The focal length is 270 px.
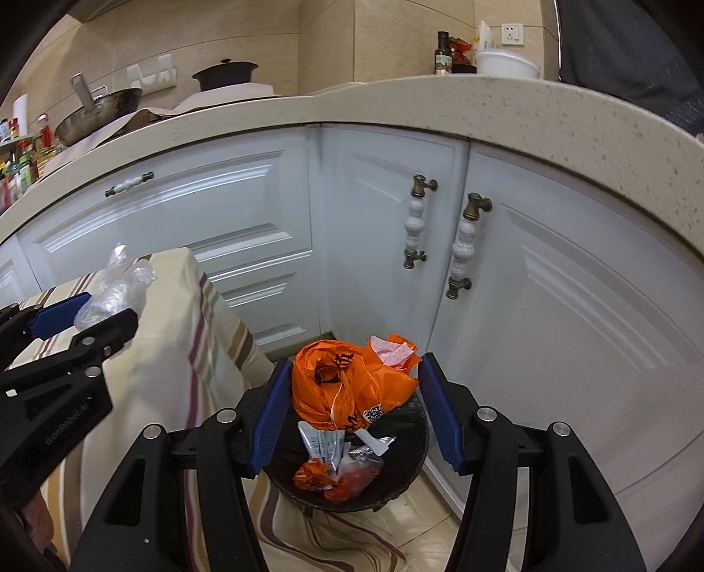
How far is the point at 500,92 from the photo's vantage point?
0.446 feet

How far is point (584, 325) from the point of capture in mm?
160

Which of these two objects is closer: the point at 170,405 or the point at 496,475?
the point at 496,475

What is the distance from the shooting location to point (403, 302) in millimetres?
418

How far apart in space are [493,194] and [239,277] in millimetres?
580

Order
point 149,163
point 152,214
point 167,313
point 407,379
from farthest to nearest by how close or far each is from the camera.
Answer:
point 152,214 → point 149,163 → point 167,313 → point 407,379

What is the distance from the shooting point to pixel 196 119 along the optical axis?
1.164 feet

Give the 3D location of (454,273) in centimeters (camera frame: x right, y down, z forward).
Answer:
(9.9, -2.2, 25.8)

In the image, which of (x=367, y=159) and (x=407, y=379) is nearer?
(x=407, y=379)

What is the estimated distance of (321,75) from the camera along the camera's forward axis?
63.4 cm

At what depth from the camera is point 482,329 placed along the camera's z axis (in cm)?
27.8

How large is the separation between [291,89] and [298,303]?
2.818 ft

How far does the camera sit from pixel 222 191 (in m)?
0.484

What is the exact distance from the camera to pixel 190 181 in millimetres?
435

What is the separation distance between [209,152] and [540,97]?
535 mm

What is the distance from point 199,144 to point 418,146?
412mm

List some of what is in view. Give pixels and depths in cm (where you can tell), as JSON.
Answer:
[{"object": "crumpled orange plastic bag", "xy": [347, 386], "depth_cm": 10.2}, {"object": "bin", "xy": [405, 445], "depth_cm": 38.2}, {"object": "floor", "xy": [429, 539]}, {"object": "counter", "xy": [396, 105], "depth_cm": 24.8}]

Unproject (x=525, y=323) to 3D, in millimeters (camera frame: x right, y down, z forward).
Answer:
(162, 27, 221)
